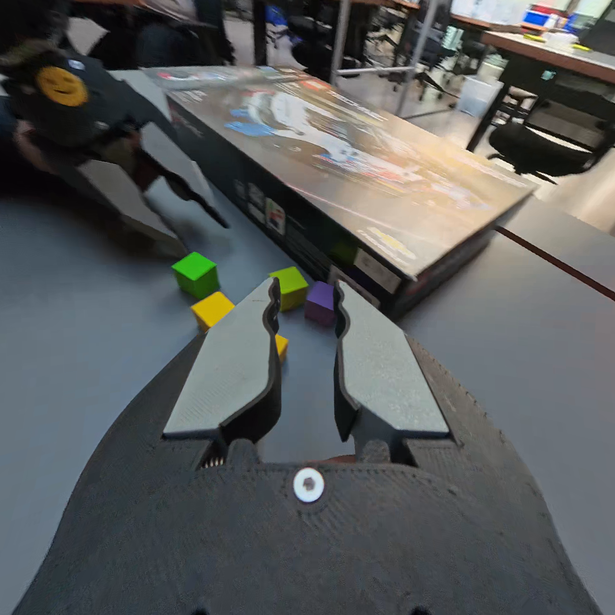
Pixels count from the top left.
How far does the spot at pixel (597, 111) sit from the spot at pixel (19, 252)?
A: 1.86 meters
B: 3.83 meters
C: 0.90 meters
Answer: A
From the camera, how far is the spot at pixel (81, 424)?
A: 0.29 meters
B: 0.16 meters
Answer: B
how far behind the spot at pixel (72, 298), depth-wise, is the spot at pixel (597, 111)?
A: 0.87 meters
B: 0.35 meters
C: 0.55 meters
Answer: A
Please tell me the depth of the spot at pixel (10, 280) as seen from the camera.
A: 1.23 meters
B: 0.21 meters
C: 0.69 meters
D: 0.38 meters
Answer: B
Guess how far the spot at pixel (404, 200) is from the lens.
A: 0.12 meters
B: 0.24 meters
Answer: B
